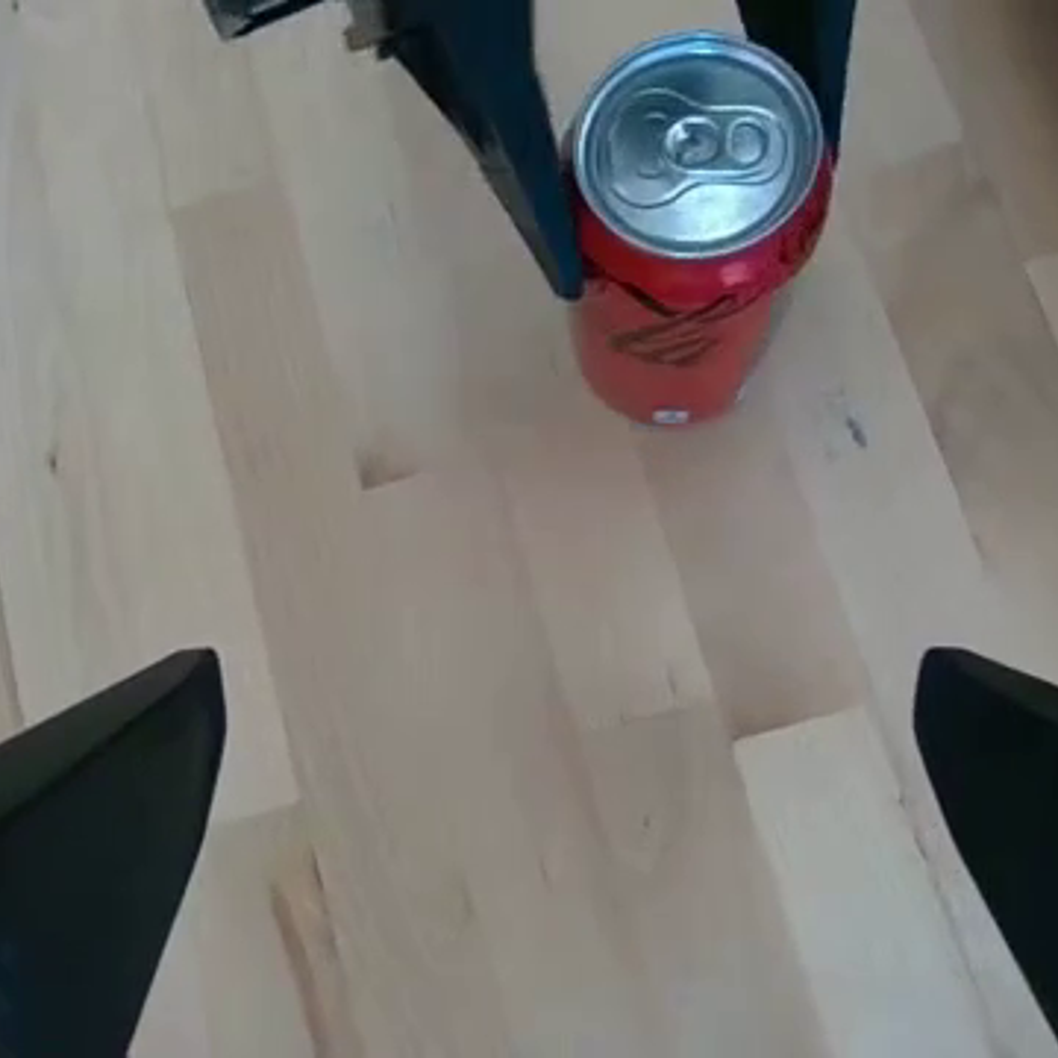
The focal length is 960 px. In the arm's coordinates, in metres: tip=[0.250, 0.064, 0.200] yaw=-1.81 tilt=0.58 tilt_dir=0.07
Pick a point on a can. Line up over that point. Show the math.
Can: pixel (700, 157)
Where the gripper would land: (644, 709)
Offset right in the picture ≈ 0.019 m
Offset up in the picture ≈ 0.118 m
Picture right, in the arm's axes = (cos(yaw), sin(yaw)) = (cos(-1.81), sin(-1.81)) = (-0.237, -0.972)
Picture up, in the arm's axes = (-sin(yaw), cos(yaw)) = (0.972, -0.237)
Move = offset right × picture right + offset up × picture up = 0.019 × (-0.237, -0.972) + 0.118 × (0.972, -0.237) = (0.110, -0.046) m
New position = tip + move = (0.250, 0.064) + (0.110, -0.046) = (0.360, 0.018) m
Length of the move = √(0.110² + (-0.046)²) = 0.119 m
Lined up before moving (within 0.02 m)? 0.119 ≥ 0.02, so no
